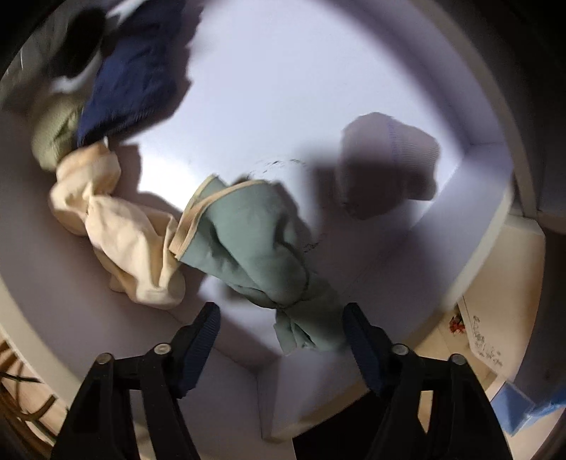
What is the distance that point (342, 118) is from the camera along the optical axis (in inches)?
5.59

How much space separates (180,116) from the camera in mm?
130

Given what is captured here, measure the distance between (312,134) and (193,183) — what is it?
0.310 feet

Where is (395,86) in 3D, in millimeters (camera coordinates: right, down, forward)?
(101, -140, 134)

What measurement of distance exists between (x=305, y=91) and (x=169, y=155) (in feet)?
0.370

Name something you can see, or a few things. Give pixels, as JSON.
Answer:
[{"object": "navy cloth", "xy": [134, 78]}, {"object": "lilac cloth", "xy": [389, 166]}, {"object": "olive cloth", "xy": [56, 131]}, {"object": "cream cloth", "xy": [120, 234]}, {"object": "green cloth", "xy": [254, 241]}]

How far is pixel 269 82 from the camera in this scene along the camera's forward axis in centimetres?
13.0

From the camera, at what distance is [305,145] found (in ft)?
0.479

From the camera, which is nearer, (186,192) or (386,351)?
(386,351)

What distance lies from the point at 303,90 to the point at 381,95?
0.223 feet

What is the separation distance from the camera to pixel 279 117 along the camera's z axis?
0.139 metres

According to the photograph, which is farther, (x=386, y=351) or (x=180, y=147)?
(x=180, y=147)

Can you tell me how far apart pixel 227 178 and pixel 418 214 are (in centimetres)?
16.7

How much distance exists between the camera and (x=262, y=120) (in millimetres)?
139

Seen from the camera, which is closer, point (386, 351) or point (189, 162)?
point (386, 351)

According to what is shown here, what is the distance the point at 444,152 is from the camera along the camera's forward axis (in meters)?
0.153

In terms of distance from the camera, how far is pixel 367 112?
141 millimetres

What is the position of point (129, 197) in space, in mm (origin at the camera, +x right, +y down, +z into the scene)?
(-123, -39, 143)
